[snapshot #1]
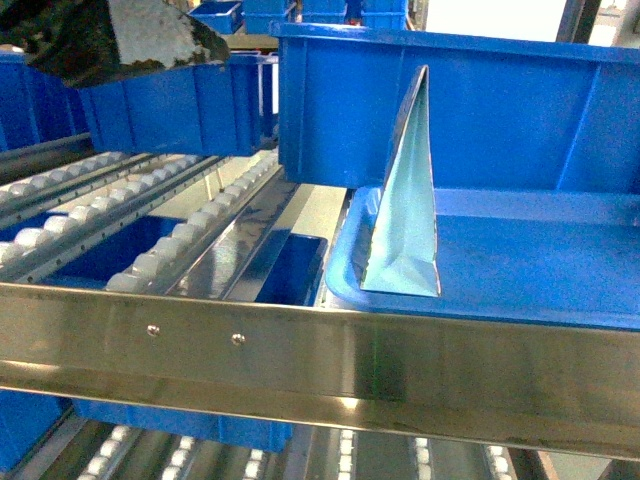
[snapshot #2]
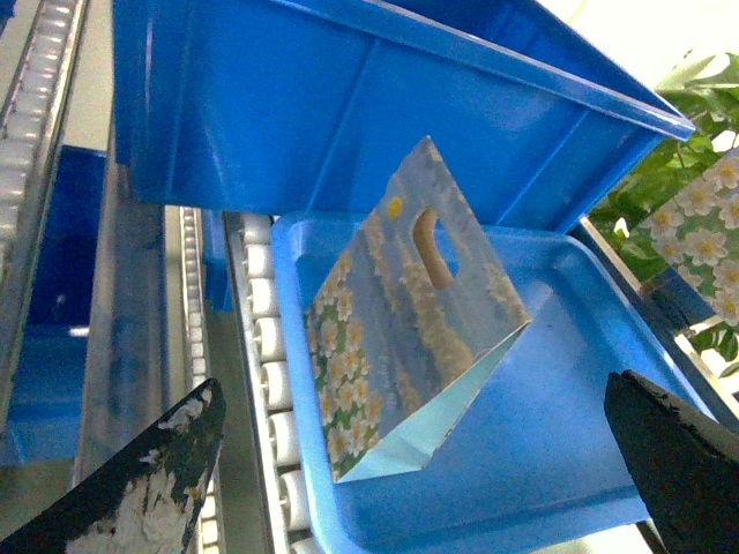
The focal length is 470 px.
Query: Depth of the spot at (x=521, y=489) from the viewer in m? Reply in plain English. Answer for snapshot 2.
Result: Estimated at 0.307 meters.
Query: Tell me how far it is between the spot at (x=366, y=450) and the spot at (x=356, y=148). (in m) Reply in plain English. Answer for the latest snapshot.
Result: Roughly 0.201 meters in a straight line.
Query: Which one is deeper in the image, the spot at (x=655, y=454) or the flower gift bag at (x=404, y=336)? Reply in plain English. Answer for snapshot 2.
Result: Looks like the flower gift bag at (x=404, y=336).
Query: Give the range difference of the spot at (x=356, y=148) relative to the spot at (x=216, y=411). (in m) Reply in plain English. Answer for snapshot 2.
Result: Around 0.232 meters deeper.
